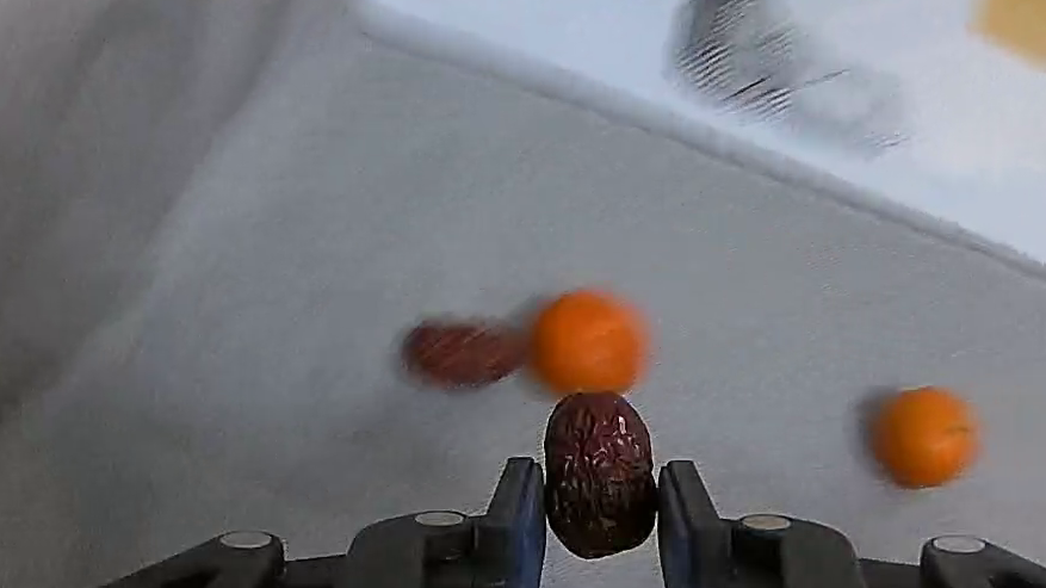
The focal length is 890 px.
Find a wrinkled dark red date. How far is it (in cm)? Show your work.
Position in the image: (602, 500)
Endpoints: (546, 477), (651, 473)
Apparent size = sqrt((651 - 546)^2 + (477 - 473)^2) = 105 px
Actual size ≈ 1.7 cm
Depth = focal length * actual size / apparent size = 890 * 1.7 / 105 = 14.4 cm
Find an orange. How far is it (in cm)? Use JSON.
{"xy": [927, 440], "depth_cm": 30.1}
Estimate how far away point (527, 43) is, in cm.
38.8
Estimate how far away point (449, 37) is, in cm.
37.5
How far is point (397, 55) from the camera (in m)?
0.360
